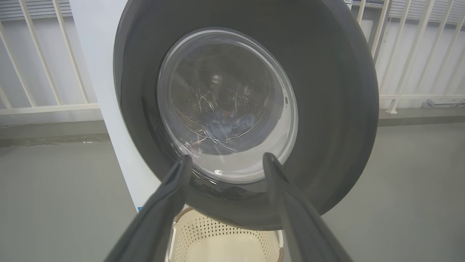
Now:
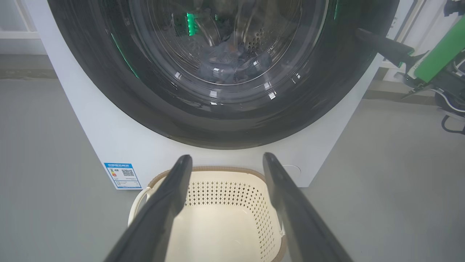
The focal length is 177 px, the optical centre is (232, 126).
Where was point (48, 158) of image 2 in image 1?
[82, 210]
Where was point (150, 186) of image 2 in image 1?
[176, 221]
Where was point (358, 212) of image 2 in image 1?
[347, 227]
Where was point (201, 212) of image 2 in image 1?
[214, 242]
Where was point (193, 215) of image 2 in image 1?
[208, 245]
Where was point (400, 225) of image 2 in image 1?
[384, 234]
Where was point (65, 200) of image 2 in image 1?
[101, 244]
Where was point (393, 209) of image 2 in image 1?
[377, 222]
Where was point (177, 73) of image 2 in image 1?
[192, 135]
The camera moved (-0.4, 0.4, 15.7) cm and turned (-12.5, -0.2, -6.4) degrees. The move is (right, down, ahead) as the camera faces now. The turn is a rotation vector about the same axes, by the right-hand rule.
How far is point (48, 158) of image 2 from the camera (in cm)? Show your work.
Match in image 1: (82, 210)
Lens distortion: too large to triangulate
Depth by eye ≈ 53.9 cm
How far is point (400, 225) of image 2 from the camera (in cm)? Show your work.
Match in image 1: (384, 234)
Lens distortion: too large to triangulate
Depth by eye ≈ 47.5 cm
